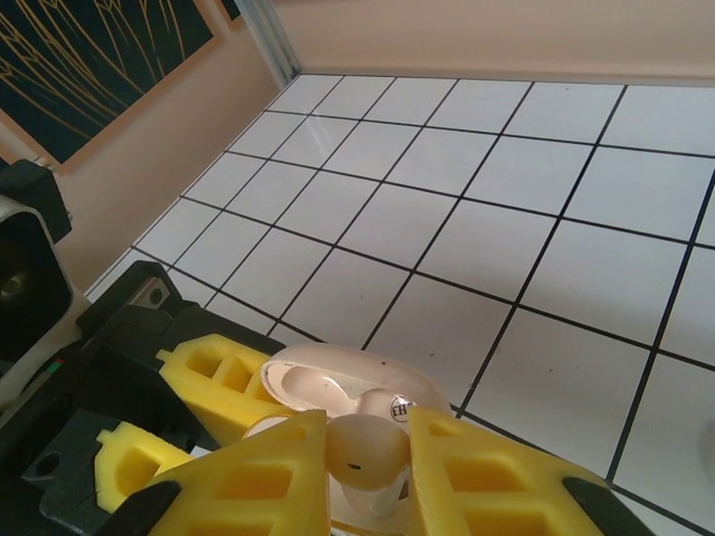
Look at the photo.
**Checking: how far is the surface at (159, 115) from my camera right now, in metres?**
Roughly 0.666 metres.

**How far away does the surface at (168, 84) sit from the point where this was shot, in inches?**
Somewhere near 26.2 inches.

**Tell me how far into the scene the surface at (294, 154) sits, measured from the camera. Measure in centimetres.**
Roughly 61.0 centimetres from the viewpoint.

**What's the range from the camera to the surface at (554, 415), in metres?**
0.302 metres or so.

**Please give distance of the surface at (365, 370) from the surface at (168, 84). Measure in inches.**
It comes to 27.5 inches.

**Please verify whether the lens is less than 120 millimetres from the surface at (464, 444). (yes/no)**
Yes.

